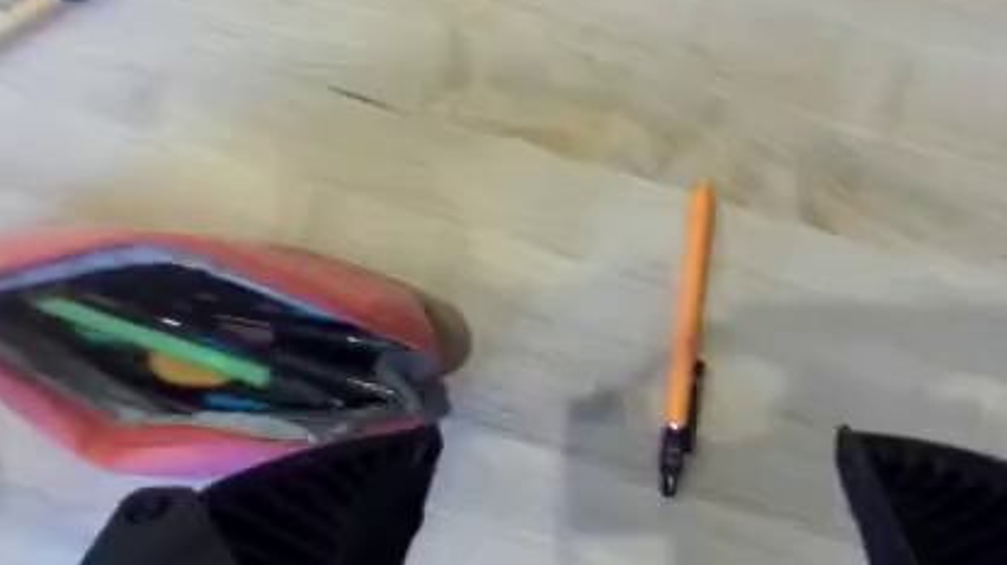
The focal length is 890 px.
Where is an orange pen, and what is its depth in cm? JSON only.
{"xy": [685, 369], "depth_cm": 40.7}
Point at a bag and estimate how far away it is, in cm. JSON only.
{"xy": [190, 352], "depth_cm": 38.3}
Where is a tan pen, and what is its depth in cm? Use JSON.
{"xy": [32, 1], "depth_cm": 42.6}
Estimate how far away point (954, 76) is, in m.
0.409
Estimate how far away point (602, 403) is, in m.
0.418
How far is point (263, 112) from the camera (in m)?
0.427
